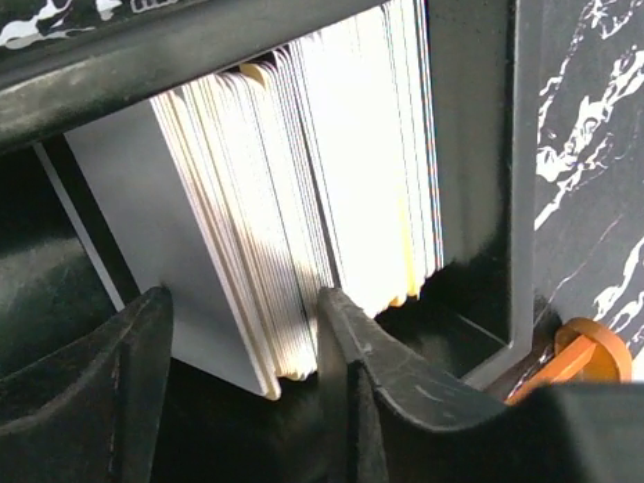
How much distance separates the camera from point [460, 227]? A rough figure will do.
6 inches
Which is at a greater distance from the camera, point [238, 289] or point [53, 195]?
point [53, 195]
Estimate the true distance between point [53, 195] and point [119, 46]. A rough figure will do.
4 inches
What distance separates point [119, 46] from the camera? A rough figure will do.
3 inches
